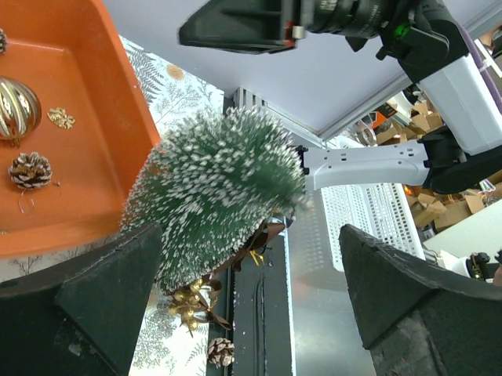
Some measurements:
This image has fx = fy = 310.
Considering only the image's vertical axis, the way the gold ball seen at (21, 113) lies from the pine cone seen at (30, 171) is up.
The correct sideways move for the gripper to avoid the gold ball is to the right.
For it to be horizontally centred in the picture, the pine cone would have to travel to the right.
